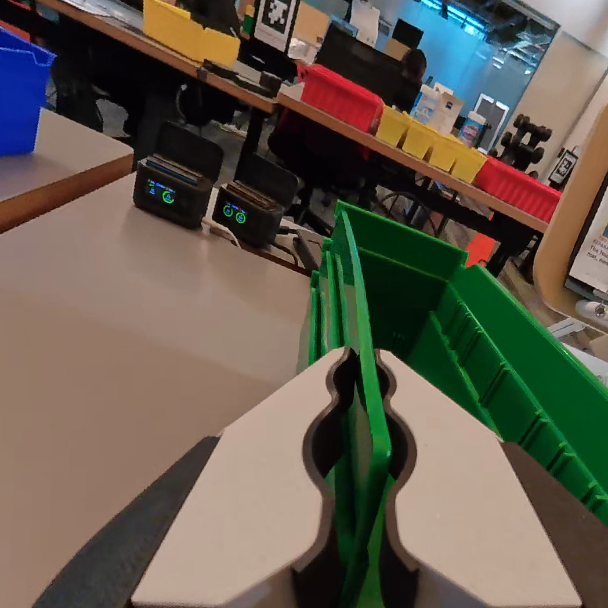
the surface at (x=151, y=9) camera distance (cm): 177.0
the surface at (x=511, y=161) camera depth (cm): 219.5
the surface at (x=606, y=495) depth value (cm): 14.5
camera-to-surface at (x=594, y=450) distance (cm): 16.0
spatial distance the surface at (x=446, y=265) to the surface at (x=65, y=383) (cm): 27.1
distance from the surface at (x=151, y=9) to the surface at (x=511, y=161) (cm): 150.9
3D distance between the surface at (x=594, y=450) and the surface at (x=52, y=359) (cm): 32.6
